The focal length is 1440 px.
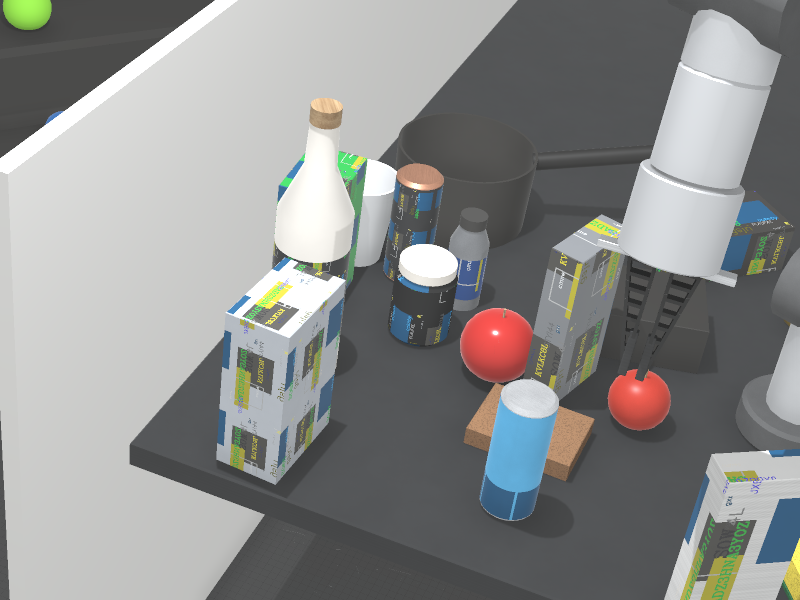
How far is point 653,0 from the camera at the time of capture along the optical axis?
7.937ft

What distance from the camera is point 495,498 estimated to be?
1.335 meters

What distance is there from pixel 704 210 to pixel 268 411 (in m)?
0.469

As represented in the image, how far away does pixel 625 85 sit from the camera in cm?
214.0

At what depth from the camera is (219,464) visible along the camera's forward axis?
53.73 inches

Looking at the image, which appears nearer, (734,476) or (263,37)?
(734,476)

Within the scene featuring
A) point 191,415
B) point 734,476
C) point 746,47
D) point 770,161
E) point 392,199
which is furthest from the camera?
point 770,161

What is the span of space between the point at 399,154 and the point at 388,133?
604 millimetres

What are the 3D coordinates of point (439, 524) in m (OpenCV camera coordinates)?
(0.037, 0.208, 1.335)

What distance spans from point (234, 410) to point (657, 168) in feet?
1.593

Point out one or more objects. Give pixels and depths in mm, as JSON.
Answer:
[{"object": "jar", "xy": [423, 295], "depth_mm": 1508}]

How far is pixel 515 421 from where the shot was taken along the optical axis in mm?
1279

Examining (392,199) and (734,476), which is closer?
(734,476)

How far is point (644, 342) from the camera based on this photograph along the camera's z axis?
1559mm

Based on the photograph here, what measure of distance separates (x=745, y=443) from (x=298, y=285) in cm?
50.7

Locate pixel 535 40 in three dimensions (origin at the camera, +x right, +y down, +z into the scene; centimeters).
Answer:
(21.0, -40.2, 223.1)

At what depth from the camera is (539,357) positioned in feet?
4.823

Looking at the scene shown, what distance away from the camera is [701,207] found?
1.021 m
